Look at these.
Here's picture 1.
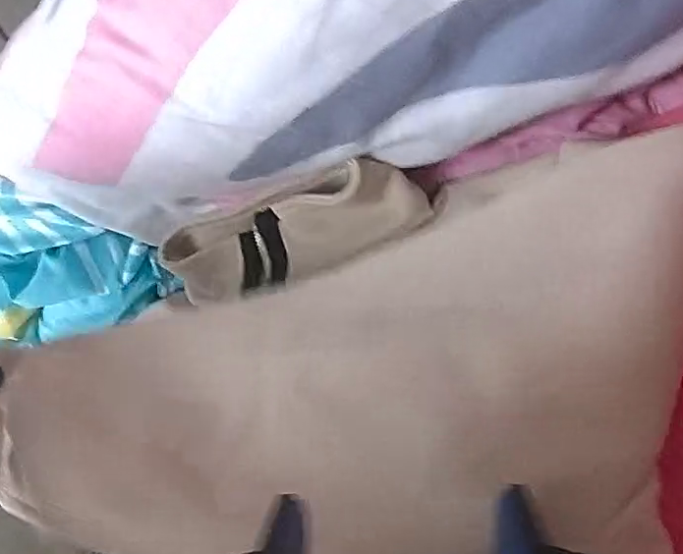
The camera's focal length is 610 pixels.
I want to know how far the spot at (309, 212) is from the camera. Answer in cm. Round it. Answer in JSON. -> {"answer_cm": 35}
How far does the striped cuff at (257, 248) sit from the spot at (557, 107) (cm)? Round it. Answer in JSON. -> {"answer_cm": 20}
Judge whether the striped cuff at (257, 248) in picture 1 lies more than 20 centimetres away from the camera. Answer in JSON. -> {"answer": true}
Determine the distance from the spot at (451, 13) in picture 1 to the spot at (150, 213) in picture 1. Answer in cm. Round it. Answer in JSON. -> {"answer_cm": 25}
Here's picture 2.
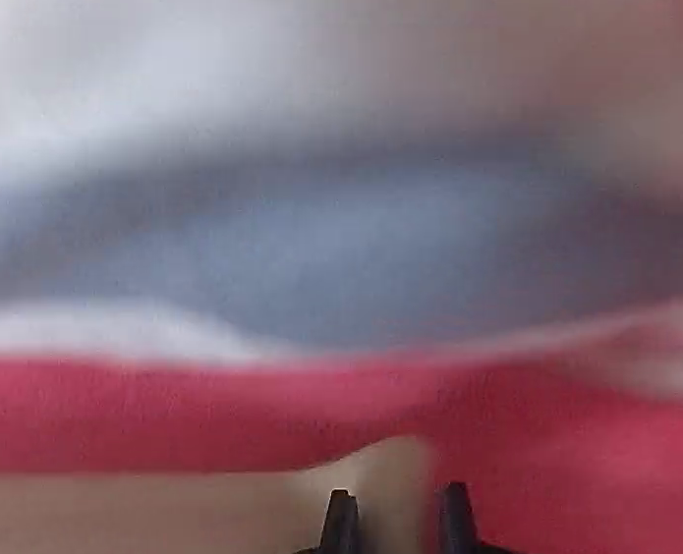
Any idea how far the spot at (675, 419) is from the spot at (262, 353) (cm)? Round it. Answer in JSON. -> {"answer_cm": 13}
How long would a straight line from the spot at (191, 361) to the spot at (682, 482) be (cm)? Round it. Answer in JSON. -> {"answer_cm": 15}
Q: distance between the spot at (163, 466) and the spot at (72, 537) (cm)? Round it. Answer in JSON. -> {"answer_cm": 3}
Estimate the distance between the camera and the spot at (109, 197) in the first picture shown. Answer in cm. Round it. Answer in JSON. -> {"answer_cm": 36}
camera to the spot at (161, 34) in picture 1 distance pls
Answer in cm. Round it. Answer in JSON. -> {"answer_cm": 26}
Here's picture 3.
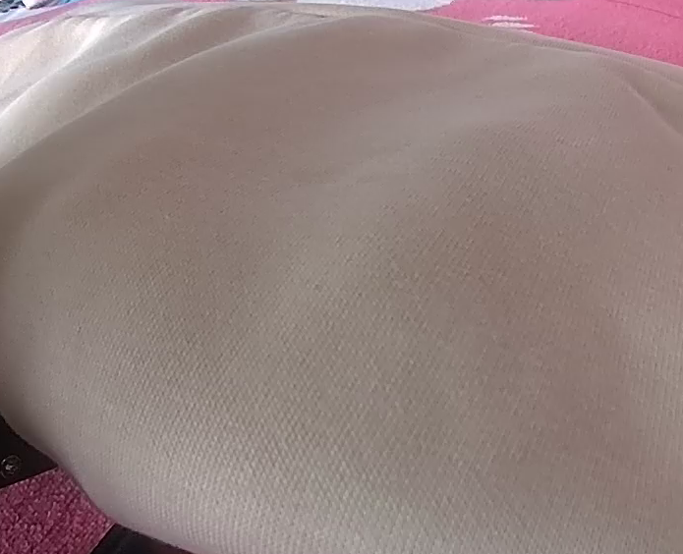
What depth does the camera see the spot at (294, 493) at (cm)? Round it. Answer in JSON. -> {"answer_cm": 7}
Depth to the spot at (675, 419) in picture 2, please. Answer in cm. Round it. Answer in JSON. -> {"answer_cm": 16}
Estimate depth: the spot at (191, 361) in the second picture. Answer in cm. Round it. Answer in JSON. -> {"answer_cm": 15}
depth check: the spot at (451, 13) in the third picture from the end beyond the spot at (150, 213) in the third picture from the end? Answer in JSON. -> {"answer": false}
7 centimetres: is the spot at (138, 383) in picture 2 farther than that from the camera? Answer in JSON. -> {"answer": true}
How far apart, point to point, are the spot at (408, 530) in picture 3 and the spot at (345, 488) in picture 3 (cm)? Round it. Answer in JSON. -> {"answer_cm": 1}
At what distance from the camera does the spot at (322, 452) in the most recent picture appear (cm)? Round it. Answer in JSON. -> {"answer_cm": 7}
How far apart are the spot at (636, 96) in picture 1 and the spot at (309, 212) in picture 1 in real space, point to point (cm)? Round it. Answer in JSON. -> {"answer_cm": 19}
